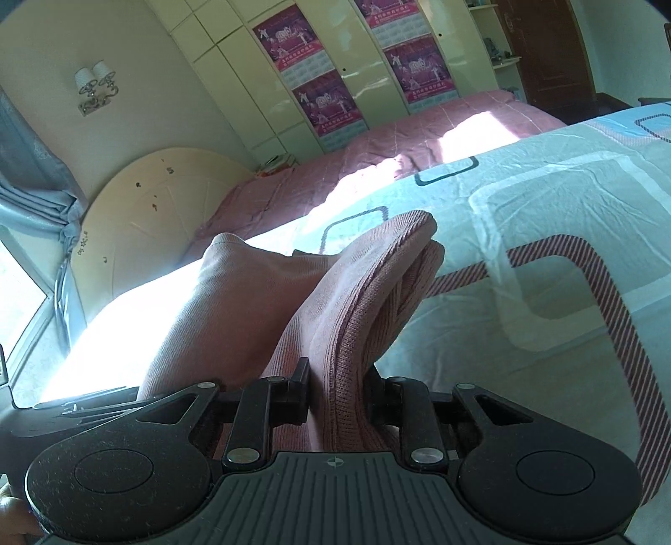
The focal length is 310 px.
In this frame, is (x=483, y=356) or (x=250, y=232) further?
(x=250, y=232)

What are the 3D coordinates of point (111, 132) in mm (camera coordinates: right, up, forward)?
(-1259, 881, 1259)

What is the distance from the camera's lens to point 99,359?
24.66 inches

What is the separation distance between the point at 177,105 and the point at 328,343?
94.26 inches

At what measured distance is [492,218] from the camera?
31.8 cm

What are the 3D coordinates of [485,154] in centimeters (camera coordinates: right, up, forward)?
(24.2, 21.8, 43.0)

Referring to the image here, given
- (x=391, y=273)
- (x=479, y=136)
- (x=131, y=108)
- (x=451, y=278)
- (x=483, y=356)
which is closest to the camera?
(x=391, y=273)

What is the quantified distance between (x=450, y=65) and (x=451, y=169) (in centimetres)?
205.9

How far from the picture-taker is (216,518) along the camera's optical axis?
1.52 inches

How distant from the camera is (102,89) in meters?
1.12

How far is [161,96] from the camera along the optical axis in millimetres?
1616

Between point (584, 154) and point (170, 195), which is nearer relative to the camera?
point (584, 154)

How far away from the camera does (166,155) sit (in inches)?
63.17

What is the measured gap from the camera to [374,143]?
1476 mm

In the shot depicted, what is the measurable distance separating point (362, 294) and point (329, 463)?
2.95 inches

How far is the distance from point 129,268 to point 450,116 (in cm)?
175.5

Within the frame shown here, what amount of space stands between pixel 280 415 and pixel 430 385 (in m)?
0.16

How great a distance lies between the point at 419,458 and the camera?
5.6 centimetres

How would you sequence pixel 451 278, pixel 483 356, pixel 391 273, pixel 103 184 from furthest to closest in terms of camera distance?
1. pixel 103 184
2. pixel 451 278
3. pixel 483 356
4. pixel 391 273

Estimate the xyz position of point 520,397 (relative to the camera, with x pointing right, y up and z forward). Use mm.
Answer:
(127, -74, 180)

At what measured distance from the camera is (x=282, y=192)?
174.2 centimetres

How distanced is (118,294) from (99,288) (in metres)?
0.11

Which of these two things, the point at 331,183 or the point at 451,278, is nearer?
the point at 451,278
